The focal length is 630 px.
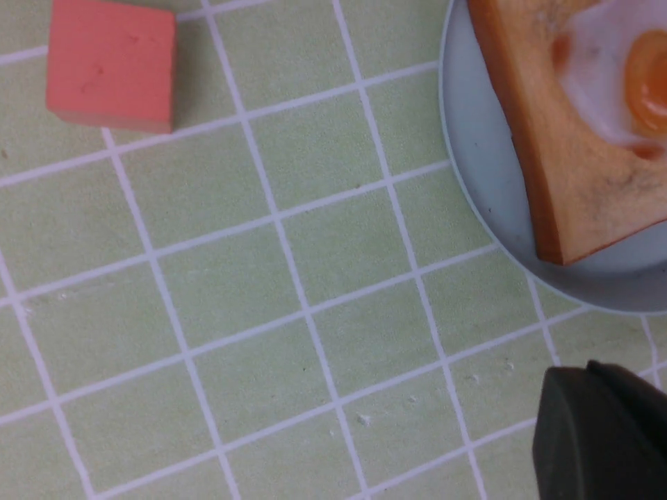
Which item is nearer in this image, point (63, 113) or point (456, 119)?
point (63, 113)

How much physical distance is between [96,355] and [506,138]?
18.2 centimetres

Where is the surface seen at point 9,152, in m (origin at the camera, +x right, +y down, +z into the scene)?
(-0.112, -0.034, 0.220)

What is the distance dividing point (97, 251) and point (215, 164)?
0.053 meters

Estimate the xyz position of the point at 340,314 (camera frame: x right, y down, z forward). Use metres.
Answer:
(0.003, 0.025, 0.248)

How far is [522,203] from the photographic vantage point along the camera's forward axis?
0.866 feet

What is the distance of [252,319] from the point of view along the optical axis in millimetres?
239

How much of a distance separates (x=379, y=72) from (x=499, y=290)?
0.338 feet

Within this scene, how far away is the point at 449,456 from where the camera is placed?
258 millimetres

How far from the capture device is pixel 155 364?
0.757ft

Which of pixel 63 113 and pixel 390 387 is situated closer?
pixel 63 113

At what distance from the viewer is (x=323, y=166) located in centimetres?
24.7

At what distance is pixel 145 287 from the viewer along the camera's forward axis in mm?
230

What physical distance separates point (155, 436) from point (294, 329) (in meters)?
0.064

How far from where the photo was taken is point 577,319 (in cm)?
27.1

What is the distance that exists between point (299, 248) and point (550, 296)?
110mm

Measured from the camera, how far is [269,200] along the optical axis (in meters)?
0.242

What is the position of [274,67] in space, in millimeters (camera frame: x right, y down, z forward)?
(-23, -70, 243)

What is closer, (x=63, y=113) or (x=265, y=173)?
(x=63, y=113)

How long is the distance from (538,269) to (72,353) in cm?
18.1

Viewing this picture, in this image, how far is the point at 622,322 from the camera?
279 mm
